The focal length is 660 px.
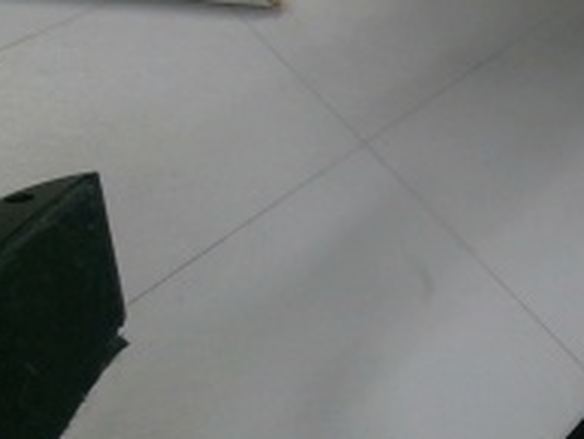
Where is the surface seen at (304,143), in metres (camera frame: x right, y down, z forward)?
(0.005, -0.024, 0.214)

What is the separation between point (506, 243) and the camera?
203 millimetres

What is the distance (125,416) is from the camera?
169 millimetres

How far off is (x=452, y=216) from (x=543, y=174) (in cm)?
3.9

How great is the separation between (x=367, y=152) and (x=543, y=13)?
4.09 inches

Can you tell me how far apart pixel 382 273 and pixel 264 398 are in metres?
0.051

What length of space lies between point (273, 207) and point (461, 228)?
0.059 meters

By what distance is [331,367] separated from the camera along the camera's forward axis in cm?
17.9

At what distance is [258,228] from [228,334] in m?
0.034

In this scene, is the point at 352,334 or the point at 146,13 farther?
the point at 146,13

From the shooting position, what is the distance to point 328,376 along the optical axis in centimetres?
17.8

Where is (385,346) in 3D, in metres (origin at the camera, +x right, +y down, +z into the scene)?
(0.027, 0.036, 0.183)

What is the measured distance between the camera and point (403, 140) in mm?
218

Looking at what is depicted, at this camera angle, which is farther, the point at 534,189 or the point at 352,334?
the point at 534,189

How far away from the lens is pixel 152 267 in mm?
189

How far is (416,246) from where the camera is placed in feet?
0.655

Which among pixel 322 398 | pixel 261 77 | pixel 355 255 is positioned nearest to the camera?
pixel 322 398

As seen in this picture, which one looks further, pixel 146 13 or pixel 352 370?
pixel 146 13

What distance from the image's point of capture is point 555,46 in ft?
0.809

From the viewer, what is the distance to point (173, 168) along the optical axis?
0.205 metres

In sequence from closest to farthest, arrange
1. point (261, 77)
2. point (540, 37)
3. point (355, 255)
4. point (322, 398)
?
1. point (322, 398)
2. point (355, 255)
3. point (261, 77)
4. point (540, 37)

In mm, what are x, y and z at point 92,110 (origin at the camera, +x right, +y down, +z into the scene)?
(-59, -33, 212)

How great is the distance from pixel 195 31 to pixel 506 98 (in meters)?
0.111
